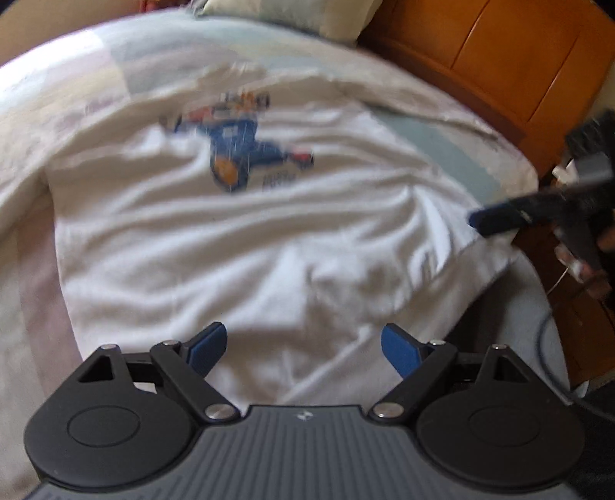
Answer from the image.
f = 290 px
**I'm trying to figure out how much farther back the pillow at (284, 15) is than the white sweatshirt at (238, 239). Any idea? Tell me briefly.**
The pillow at (284, 15) is 17.4 inches farther back.

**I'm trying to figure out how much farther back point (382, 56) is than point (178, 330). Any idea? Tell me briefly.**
Point (382, 56) is 21.4 inches farther back.

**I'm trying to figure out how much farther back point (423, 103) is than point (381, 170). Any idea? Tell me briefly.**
Point (423, 103) is 6.5 inches farther back.

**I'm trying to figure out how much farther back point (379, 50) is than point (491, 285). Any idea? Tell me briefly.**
Point (379, 50) is 17.1 inches farther back.

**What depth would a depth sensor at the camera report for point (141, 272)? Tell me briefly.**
Approximately 6.8 inches.

